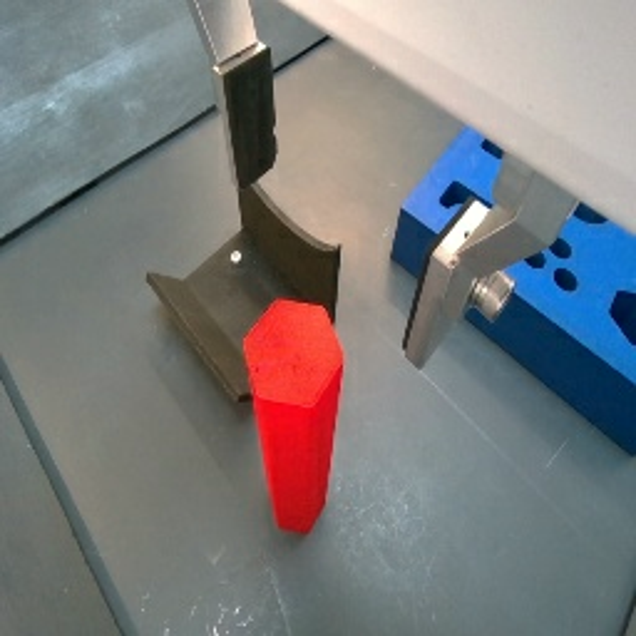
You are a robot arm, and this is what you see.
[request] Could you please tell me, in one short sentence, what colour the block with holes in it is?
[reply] The block with holes is blue.
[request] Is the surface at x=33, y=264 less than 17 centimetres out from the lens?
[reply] No
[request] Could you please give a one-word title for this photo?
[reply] Robotics
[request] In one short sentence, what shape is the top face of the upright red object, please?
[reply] Its top face is a hexagon.
